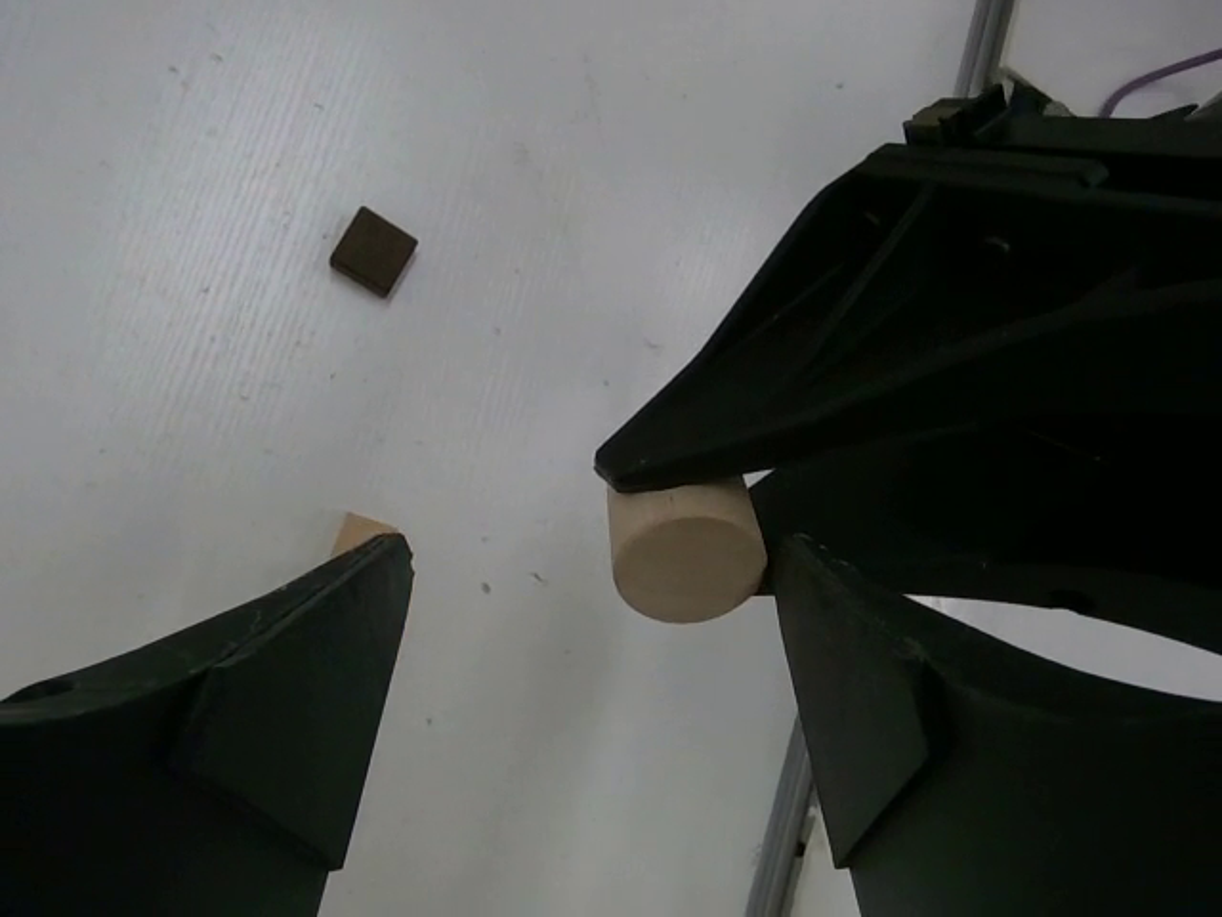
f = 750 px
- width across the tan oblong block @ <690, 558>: 0.028 m
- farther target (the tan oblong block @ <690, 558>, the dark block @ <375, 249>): the dark block
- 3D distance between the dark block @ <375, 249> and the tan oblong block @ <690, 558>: 0.261 m
